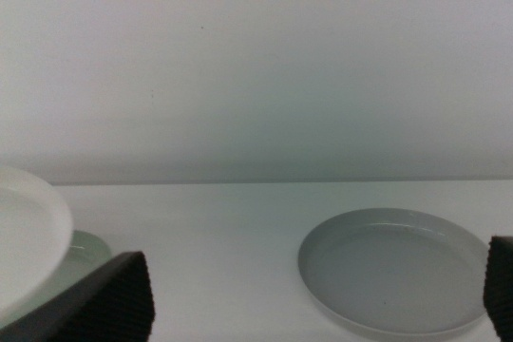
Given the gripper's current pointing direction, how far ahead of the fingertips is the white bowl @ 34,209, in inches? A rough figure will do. ~10 in
